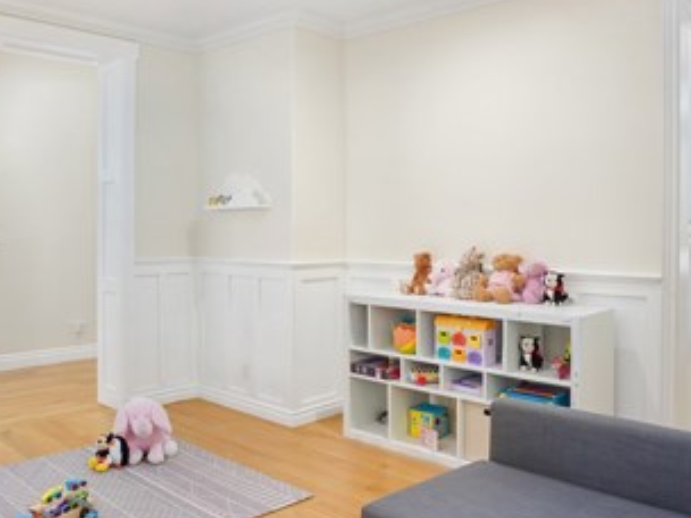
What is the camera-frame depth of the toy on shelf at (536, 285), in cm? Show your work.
Edge pixels: (534, 260), (533, 304)
True size across the line of sight: about 22.5 cm
Size in pixels = sqrt((534 - 533)^2 + (304 - 260)^2) = 44 px
Focal length: about 700 px
Depth = focal length * true size / size in pixels = 700 * 22.5 / 44 = 358.0 cm
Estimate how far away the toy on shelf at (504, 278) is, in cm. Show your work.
Edge pixels: (504, 252), (504, 303)
True size across the line of sight: about 26.2 cm
Size in pixels = 303 - 252 = 51 px
Depth = focal length * true size / size in pixels = 700 * 26.2 / 51 = 359.6 cm
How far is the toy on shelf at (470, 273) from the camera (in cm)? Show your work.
Edge pixels: (473, 247), (468, 300)
True size across the line of sight: about 28.3 cm
Size in pixels = sqrt((473 - 468)^2 + (300 - 247)^2) = 53 px
Depth = focal length * true size / size in pixels = 700 * 28.3 / 53 = 373.8 cm
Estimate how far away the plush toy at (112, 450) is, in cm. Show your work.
Edge pixels: (89, 458), (131, 458)
True size across the line of sight: about 21.0 cm
Size in pixels = 131 - 89 = 42 px
Depth = focal length * true size / size in pixels = 700 * 21.0 / 42 = 350.0 cm
